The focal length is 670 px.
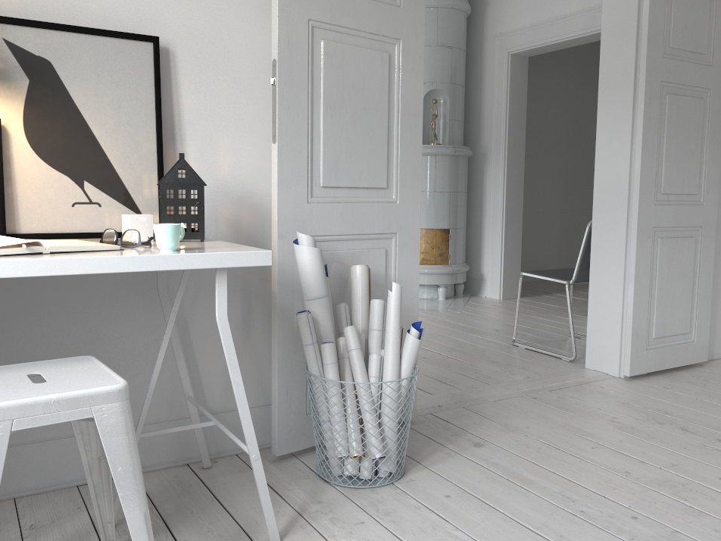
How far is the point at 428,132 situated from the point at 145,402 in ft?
14.6

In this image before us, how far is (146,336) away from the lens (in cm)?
218

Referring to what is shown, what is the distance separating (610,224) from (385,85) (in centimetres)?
161

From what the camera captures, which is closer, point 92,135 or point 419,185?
point 92,135

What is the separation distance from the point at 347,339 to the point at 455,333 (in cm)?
236

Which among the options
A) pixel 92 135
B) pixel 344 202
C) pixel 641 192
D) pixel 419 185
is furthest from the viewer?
pixel 641 192

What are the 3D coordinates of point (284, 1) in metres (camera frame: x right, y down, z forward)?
(-0.24, -0.86, 2.14)

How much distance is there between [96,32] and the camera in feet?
6.44

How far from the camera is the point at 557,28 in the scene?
5.25 meters

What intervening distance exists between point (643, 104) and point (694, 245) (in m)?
0.84

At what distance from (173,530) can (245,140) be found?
1.24 metres

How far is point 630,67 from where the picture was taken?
3.29 m

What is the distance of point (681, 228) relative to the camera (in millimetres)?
3481

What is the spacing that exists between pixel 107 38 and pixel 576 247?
646cm

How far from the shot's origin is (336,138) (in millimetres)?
2329

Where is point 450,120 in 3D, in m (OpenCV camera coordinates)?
(0.77, -1.30, 5.78)

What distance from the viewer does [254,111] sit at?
7.52 feet

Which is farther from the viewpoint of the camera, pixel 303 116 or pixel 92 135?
pixel 303 116

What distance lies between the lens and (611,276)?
345 cm

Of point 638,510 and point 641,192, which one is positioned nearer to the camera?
point 638,510

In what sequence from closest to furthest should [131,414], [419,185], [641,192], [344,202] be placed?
1. [131,414]
2. [344,202]
3. [419,185]
4. [641,192]

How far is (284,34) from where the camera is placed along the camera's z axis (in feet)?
7.07

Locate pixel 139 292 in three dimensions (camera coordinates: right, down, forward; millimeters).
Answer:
(-708, 69, 2157)
